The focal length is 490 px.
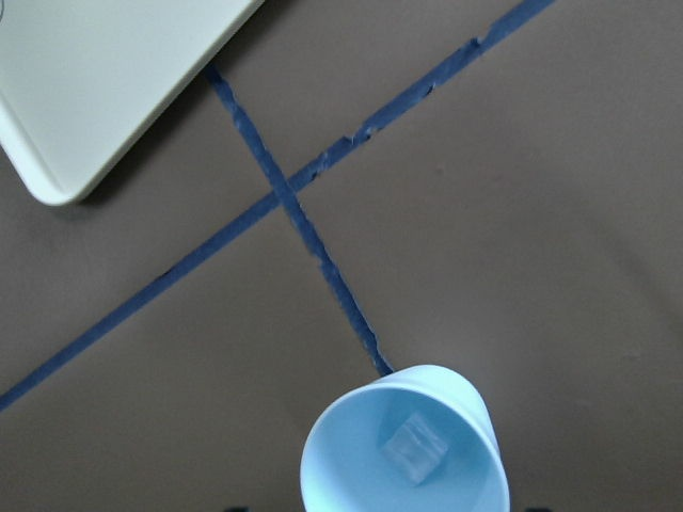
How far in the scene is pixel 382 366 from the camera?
265mm

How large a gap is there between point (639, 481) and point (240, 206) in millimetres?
246

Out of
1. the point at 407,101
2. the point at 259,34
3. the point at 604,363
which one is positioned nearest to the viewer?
the point at 604,363

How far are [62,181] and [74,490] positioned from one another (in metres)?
0.210

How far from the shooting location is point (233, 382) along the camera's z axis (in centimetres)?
29.4

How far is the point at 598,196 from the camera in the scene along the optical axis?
0.755 ft

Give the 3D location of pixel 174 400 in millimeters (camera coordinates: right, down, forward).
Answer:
(-105, 91, 308)

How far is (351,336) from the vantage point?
0.270 m

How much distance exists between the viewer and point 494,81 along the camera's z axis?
244 millimetres

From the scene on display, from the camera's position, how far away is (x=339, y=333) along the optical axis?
272 millimetres

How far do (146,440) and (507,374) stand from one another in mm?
226

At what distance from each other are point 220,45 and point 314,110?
0.071 meters

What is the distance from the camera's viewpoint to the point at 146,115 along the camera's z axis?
0.300m

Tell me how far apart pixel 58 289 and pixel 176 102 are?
154mm

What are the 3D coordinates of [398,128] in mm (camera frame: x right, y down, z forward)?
(29, -66, 260)

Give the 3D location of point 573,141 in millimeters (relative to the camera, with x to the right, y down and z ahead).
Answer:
(109, -53, 233)

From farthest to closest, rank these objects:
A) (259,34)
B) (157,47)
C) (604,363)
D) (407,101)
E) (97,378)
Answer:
(97,378), (157,47), (259,34), (407,101), (604,363)

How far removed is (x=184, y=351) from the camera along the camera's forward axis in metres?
0.305

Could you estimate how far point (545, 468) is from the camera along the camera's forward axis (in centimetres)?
23.8

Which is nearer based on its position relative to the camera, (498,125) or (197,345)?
(498,125)

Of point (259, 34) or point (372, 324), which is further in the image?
point (259, 34)

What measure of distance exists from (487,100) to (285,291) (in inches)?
5.82

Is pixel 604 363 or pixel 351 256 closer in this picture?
pixel 604 363
